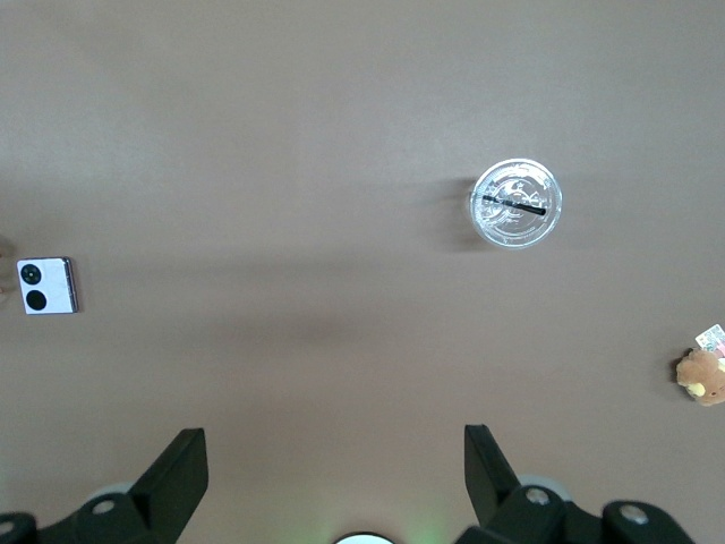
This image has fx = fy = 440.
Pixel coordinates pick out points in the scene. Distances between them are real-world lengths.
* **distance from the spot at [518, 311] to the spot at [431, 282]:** 13.4 cm
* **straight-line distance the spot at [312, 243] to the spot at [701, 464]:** 67.7 cm
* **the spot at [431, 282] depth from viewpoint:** 63.7 cm
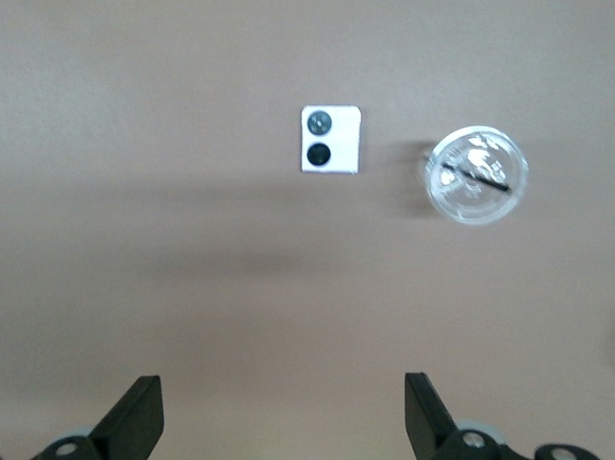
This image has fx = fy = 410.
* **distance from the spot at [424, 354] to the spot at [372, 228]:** 20.6 cm
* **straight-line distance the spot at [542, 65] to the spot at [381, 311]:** 38.3 cm
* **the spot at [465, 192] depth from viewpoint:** 45.4 cm
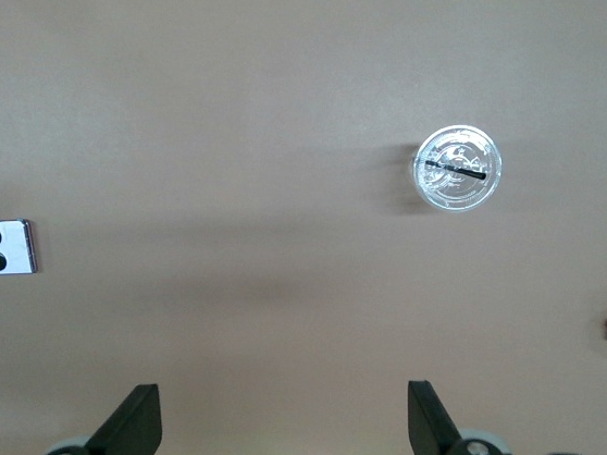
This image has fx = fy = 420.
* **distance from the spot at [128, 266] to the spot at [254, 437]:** 35.4 cm
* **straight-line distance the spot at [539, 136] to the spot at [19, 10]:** 77.1 cm
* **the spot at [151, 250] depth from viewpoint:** 66.6 cm
